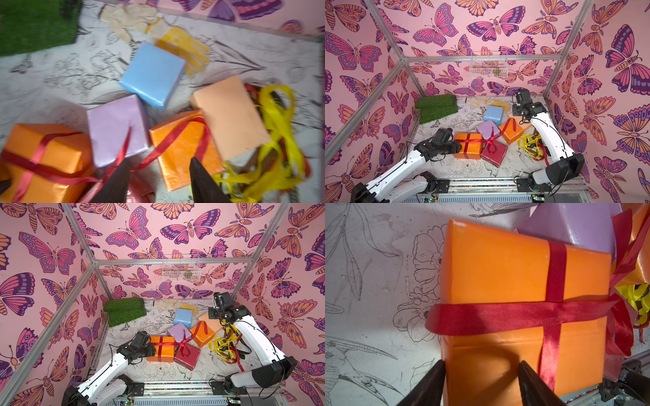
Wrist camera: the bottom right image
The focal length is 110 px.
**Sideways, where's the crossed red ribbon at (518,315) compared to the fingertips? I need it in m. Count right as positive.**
0.028

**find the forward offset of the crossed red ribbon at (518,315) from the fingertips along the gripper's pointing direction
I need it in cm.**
1.2

